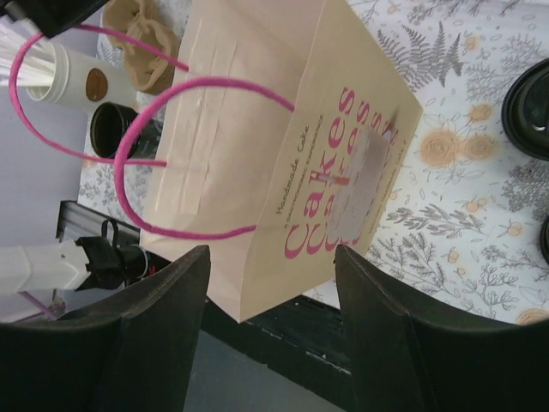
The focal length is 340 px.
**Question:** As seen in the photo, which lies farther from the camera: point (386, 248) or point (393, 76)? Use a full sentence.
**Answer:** Between point (386, 248) and point (393, 76), the object deeper in the scene is point (386, 248).

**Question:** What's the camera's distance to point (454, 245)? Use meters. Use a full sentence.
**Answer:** The picture puts point (454, 245) at a depth of 0.394 meters.

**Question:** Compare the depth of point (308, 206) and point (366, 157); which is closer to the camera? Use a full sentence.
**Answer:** Point (308, 206) and point (366, 157) differ in depth, and the closer of them is point (308, 206).

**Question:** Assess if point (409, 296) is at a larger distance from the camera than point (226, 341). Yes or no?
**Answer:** no

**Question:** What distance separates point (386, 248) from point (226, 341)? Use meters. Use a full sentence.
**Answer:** Measured point to point, point (386, 248) and point (226, 341) are 0.313 meters apart.

